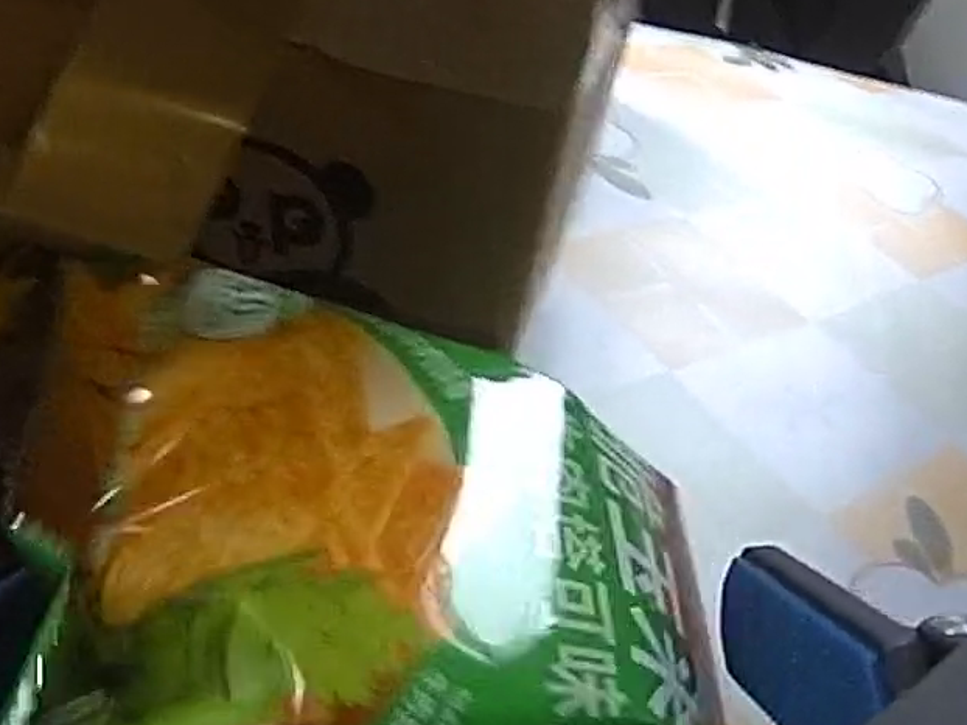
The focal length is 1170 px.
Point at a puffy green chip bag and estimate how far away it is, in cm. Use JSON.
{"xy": [369, 618], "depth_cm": 10.9}
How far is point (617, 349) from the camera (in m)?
0.290
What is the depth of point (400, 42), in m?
0.194
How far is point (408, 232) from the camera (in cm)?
21.7
